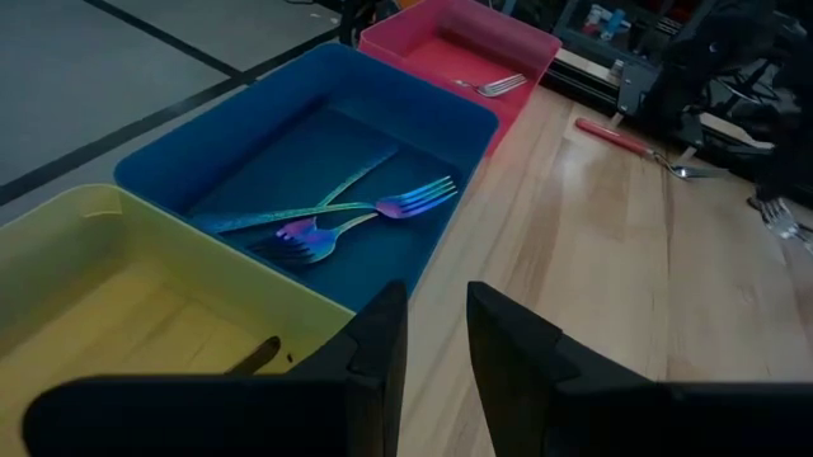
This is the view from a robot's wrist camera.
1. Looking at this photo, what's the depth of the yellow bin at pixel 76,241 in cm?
22.9 cm
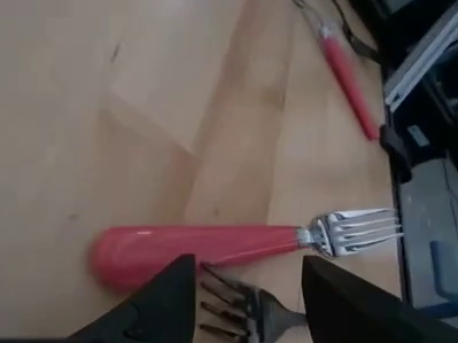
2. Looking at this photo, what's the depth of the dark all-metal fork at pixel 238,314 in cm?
14.9 cm
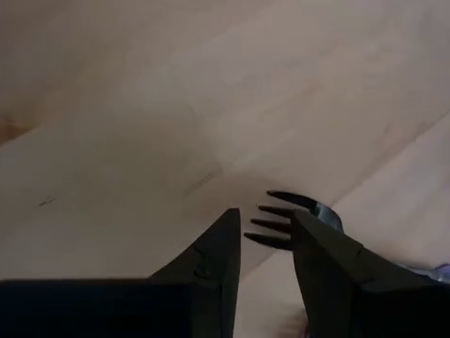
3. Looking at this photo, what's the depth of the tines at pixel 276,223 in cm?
13.5 cm
